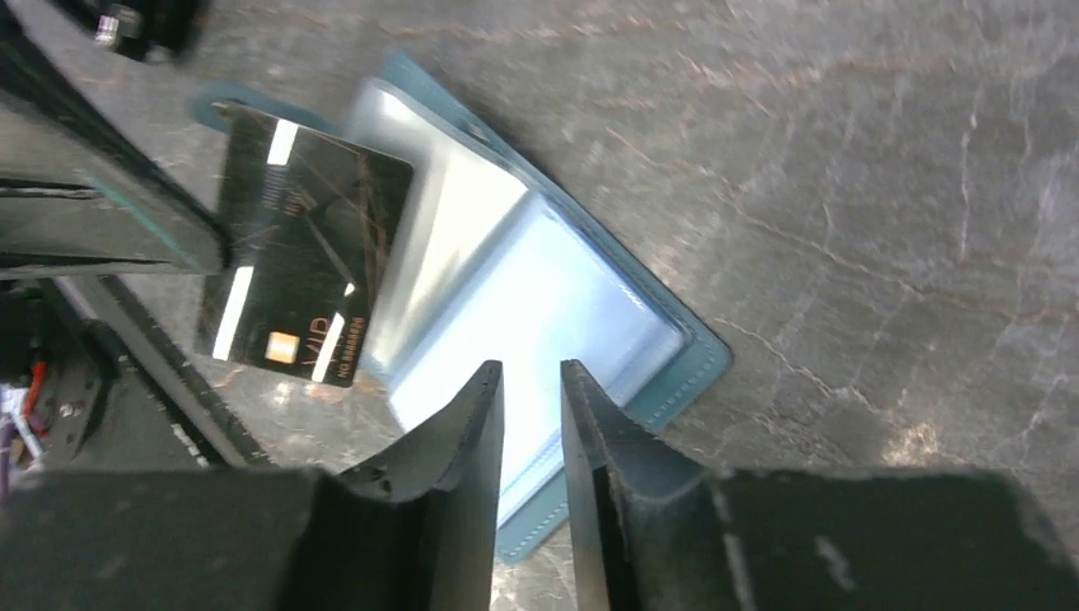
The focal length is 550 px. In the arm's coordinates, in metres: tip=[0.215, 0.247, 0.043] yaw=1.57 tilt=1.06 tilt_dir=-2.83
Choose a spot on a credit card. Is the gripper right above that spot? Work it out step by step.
Credit card: at (312, 196)
Spot straight below the gripper: (588, 368)
Gap right in the image: about -0.066 m
Gap up in the image: about 0.054 m
Image right, in the arm's axes = (cos(yaw), sin(yaw)) = (cos(1.57), sin(1.57)) = (0.001, 1.000)
Image up, in the arm's axes = (-sin(yaw), cos(yaw)) = (-1.000, 0.001)
Move = gap right * image right + gap up * image up = -0.066 * (0.001, 1.000) + 0.054 * (-1.000, 0.001) = (-0.054, -0.066) m
Goal = tip + move = (0.215, 0.247) + (-0.054, -0.066) = (0.161, 0.181) m
Distance to move = sqrt((-0.054)^2 + (-0.066)^2) = 0.085 m
Lined up (within 0.02 m)? 0.085 >= 0.02, so no
